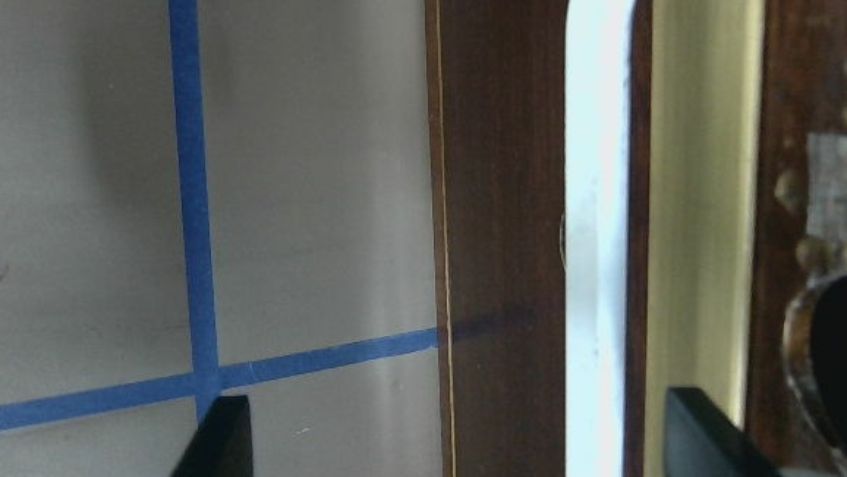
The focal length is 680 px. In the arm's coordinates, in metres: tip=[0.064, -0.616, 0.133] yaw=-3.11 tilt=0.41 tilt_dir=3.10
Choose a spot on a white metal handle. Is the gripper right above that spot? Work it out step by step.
White metal handle: at (598, 24)
Where the gripper would land: (300, 258)
Offset right in the picture ~ 0.022 m
Offset up in the picture ~ 0.086 m
Picture right, in the arm's axes = (cos(yaw), sin(yaw)) = (cos(-3.11), sin(-3.11)) = (-1.000, -0.032)
Picture up, in the arm's axes = (-sin(yaw), cos(yaw)) = (0.032, -1.000)
Move = offset right * picture right + offset up * picture up = 0.022 * (-1.000, -0.032) + 0.086 * (0.032, -1.000) = (-0.019, -0.087) m
New position = tip + move = (0.064, -0.616) + (-0.019, -0.087) = (0.045, -0.703) m
Length of the move = sqrt((-0.019)**2 + (-0.087)**2) = 0.089 m
Lined up (within 0.02 m)? 0.089 >= 0.02, so no
